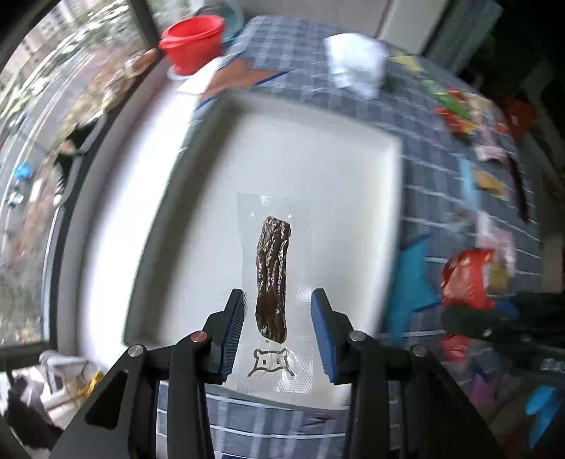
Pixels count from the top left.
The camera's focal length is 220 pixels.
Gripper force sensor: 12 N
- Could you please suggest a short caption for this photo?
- Gripper above a clear packet
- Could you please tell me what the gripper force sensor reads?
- 12 N
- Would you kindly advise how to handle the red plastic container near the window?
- Please grip it gently by the rim and keep it upright in case anything is inside.
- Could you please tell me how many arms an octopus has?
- An octopus has eight arms.
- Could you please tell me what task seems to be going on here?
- Picking or placing a small item
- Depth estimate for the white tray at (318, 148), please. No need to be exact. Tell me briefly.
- Close to 9 inches.
